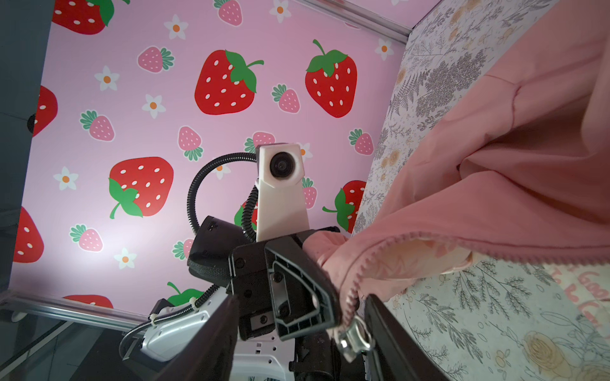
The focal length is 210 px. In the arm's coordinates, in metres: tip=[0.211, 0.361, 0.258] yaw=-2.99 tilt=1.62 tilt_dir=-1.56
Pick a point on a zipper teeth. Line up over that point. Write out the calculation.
Zipper teeth: pixel (348, 312)
Spot straight below the gripper: (338, 319)
Gap right in the picture ≈ 0.005 m
Gap up in the picture ≈ 0.000 m
Picture right, in the arm's axes = (cos(yaw), sin(yaw)) = (cos(-2.99), sin(-2.99)) = (-0.989, -0.151)
Picture up, in the arm's axes = (-sin(yaw), cos(yaw)) = (0.151, -0.989)
Move = gap right × picture right + gap up × picture up = 0.005 × (-0.989, -0.151) + 0.000 × (0.151, -0.989) = (-0.005, -0.001) m
Target = tip + move = (0.211, 0.361) + (-0.005, -0.001) = (0.206, 0.360) m
Distance to move = √((-0.005)² + (-0.001)²) = 0.005 m
Lined up to begin with (within 0.02 m)? 0.005 < 0.02, so yes
